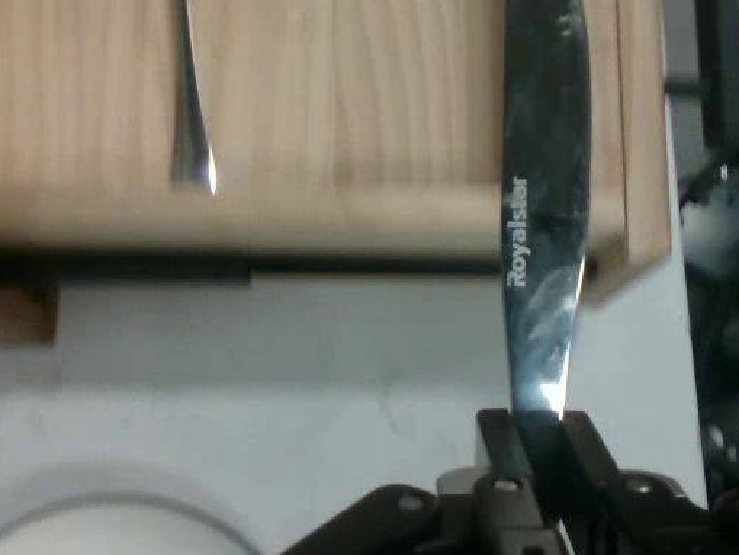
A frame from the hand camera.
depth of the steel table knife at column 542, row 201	17.4 cm
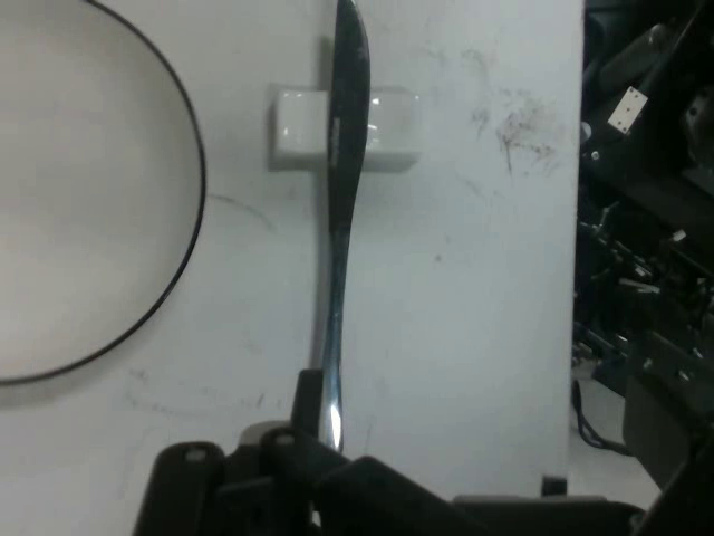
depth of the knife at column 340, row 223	32.5 cm
